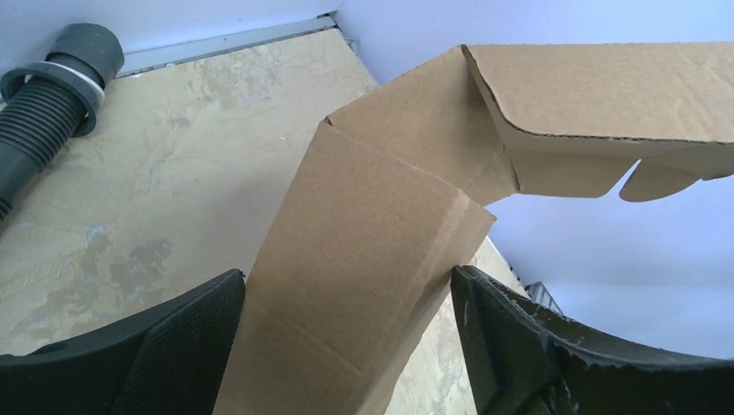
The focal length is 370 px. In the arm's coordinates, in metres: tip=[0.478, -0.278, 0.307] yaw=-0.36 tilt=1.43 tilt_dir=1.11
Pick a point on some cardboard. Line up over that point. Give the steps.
Cardboard: at (406, 216)
Where the gripper would land: (352, 271)
Error right in the image ≈ 0.001 m
Error up in the image ≈ 0.010 m
Image right, in the arm's axes = (cos(yaw), sin(yaw)) = (cos(-0.36), sin(-0.36)) = (0.936, -0.352)
Image up, in the arm's axes = (-sin(yaw), cos(yaw)) = (0.352, 0.936)
Move = error right × image right + error up × image up = 0.001 × (0.936, -0.352) + 0.010 × (0.352, 0.936) = (0.004, 0.009) m
New position = tip + move = (0.478, -0.278) + (0.004, 0.009) = (0.482, -0.269) m
Length of the move = √(0.004² + 0.009²) = 0.010 m
Lined up before moving (within 0.02 m)? 0.010 < 0.02, so yes
